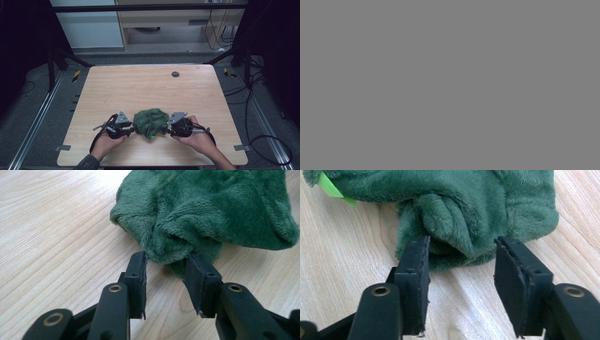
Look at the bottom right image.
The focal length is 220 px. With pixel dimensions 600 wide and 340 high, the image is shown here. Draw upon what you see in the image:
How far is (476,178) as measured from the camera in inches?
4.60

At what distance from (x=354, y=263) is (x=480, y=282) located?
0.08 metres

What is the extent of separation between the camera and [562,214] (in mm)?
185

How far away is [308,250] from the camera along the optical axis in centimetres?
13.8

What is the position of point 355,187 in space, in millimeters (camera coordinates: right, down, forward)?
(-49, -36, 113)

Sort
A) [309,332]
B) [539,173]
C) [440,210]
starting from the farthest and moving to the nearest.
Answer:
[539,173] > [440,210] > [309,332]

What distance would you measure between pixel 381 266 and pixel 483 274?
0.07 metres

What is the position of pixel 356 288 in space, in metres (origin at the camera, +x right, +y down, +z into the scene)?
(-0.057, 0.020, 0.137)

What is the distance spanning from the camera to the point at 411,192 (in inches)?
4.13

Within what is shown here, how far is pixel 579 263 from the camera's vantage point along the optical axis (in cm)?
17.4

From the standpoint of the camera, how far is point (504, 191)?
0.12 metres

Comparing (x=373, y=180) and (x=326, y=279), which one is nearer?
(x=373, y=180)

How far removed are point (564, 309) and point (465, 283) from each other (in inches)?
3.55

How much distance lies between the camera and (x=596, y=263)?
17.6 centimetres

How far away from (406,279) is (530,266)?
4.2 centimetres

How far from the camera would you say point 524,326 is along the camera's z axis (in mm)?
79

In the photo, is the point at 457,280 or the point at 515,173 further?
the point at 457,280

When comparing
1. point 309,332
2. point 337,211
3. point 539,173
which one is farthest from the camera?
point 337,211

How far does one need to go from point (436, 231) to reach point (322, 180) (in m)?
0.07

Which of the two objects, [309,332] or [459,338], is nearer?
[309,332]

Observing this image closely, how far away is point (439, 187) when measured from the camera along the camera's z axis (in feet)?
0.34

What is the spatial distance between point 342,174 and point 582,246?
17.7 cm

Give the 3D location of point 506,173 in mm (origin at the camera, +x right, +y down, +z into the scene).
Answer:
(31, -45, 121)
